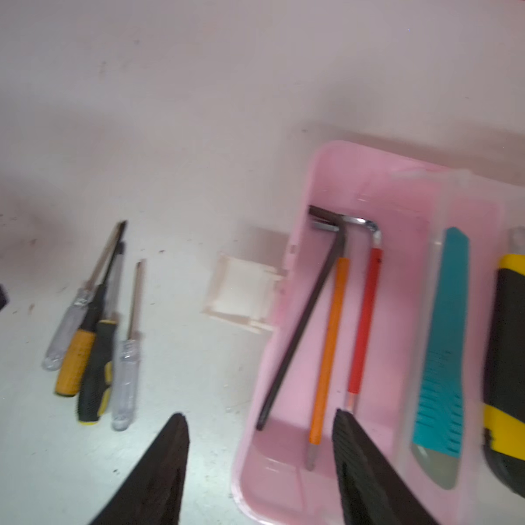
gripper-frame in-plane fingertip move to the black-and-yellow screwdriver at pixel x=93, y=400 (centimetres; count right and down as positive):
[-14.0, 13.0]
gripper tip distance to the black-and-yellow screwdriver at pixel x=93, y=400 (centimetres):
22.5
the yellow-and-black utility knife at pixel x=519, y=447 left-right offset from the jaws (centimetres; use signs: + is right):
16.2
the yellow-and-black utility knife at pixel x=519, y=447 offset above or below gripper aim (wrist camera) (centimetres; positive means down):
8.7
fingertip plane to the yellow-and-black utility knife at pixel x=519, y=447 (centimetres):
4.8
